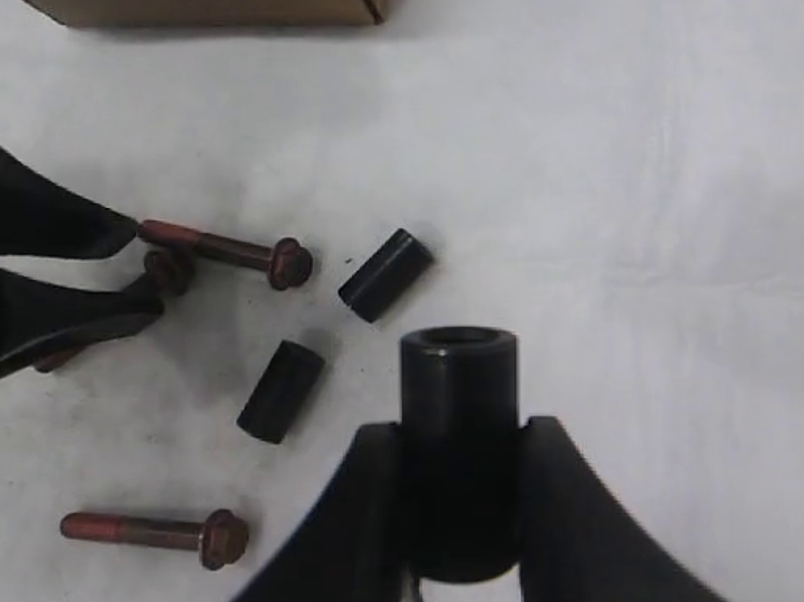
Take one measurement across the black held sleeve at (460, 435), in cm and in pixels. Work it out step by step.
Physical span ≈ 3.6 cm
Endpoints: (460, 327), (460, 582)
Span in pixels = 582 - 327 = 255 px
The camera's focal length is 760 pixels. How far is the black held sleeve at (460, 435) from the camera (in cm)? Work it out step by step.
Distance = focal length × physical span / span in pixels = 760 × 3.6 / 255 = 10.7 cm
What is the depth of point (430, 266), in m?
0.276
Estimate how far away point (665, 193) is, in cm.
26.1
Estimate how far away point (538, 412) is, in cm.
25.9
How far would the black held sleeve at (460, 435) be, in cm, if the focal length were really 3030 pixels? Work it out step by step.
Distance = focal length × physical span / span in pixels = 3030 × 3.6 / 255 = 42.8 cm
